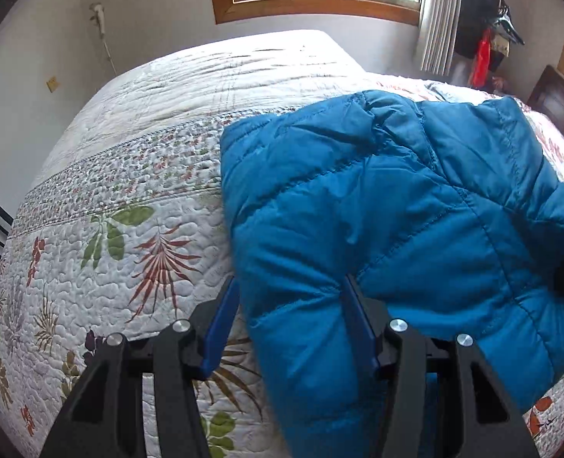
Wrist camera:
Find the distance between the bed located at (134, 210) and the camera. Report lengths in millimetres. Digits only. 272
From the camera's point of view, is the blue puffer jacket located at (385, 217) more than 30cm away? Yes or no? No
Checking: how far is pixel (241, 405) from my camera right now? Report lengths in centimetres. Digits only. 16
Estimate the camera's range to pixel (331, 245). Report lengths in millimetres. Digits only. 137
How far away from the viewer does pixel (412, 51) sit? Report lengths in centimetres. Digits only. 126
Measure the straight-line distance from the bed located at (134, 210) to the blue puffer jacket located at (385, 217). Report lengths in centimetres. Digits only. 29
